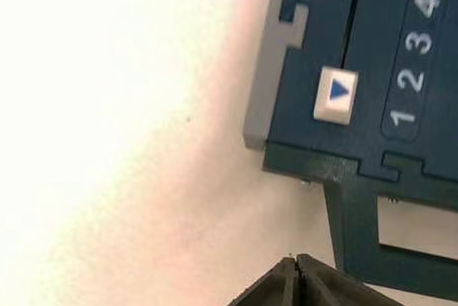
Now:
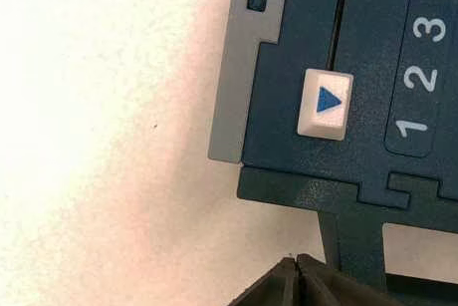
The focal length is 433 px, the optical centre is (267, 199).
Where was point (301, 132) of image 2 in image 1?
[316, 115]
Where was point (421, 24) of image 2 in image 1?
[412, 39]
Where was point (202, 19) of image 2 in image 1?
[233, 32]
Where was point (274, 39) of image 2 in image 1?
[298, 45]
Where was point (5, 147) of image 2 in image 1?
[59, 131]
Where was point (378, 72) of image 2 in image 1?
[378, 73]
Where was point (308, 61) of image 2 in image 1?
[324, 61]
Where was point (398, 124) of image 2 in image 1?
[392, 114]
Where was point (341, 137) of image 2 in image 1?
[347, 120]
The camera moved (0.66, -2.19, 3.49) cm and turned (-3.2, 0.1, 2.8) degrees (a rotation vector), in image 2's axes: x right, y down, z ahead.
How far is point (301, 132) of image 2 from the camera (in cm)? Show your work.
In image 1: (316, 115)
Lens distortion: small
Without the rotation = (316, 115) rotated by (3.2, -0.1, -2.8) degrees = (311, 87)
Parallax in y = 87 − 132 = -45 px
Pixels from centre = 87 − 199 = -112 px
Depth = (focal length × move down − pixels from centre × move ahead) ÷ parallax = (433 × (-2.19) − (-112) × 3.49) ÷ (-45) = (-948.27 − (-390.88)) ÷ (-45) = -557.39 ÷ (-45) = 12.4 cm
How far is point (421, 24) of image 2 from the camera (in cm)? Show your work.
In image 1: (412, 39)
Lens distortion: small
Without the rotation = (412, 39) rotated by (3.2, -0.1, -2.8) degrees = (406, 4)
Parallax in y = 4 − 24 = -20 px
Pixels from centre = 4 − 199 = -195 px
Depth = (focal length × move down − pixels from centre × move ahead) ÷ parallax = (433 × (-2.19) − (-195) × 3.49) ÷ (-20) = (-948.27 − (-680.55)) ÷ (-20) = -267.72 ÷ (-20) = 13.4 cm
